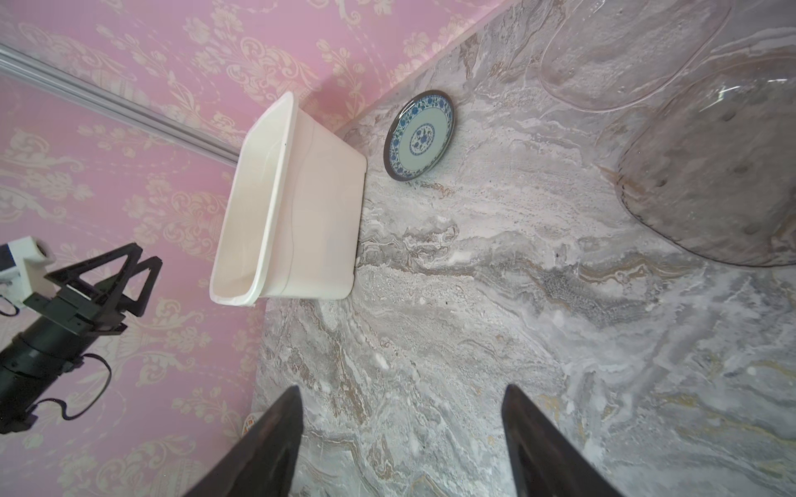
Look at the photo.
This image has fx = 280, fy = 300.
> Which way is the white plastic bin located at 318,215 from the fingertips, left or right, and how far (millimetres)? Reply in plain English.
Should be 137mm to the left.
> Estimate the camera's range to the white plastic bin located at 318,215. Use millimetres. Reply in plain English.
Close to 467mm.
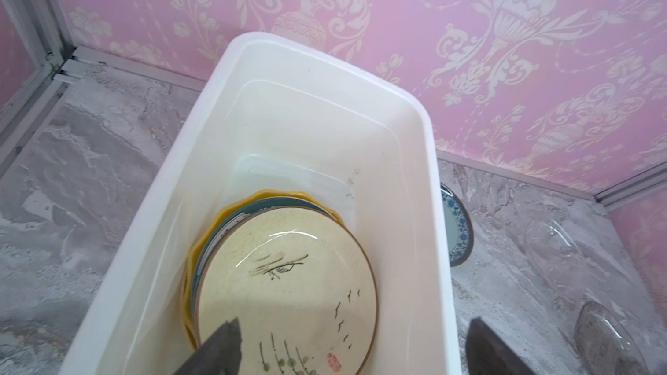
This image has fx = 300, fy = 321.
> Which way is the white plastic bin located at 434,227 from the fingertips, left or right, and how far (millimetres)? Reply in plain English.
Should be 74mm to the right.
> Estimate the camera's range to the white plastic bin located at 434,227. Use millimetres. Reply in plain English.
Close to 269mm.
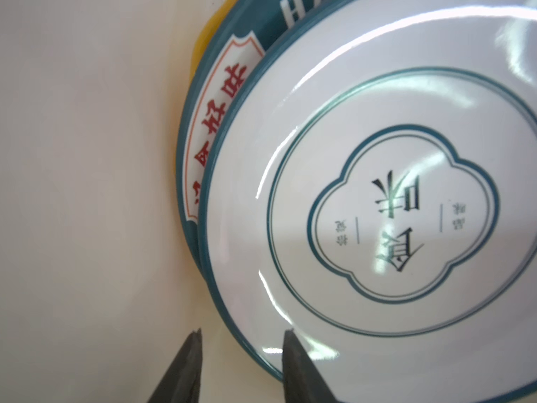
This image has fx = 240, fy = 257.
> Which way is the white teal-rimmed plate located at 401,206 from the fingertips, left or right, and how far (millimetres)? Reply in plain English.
Should be 79mm to the right.
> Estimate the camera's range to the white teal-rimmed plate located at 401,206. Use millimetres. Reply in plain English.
Close to 117mm.
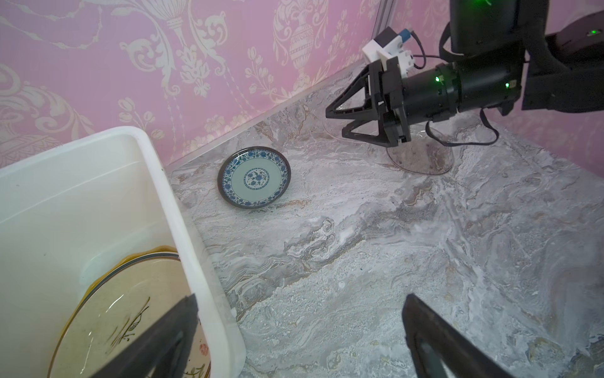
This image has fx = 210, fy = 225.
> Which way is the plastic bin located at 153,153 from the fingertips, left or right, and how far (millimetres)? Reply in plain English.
Should be 177mm to the left.
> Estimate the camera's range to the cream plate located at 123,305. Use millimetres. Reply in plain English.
Close to 274mm.
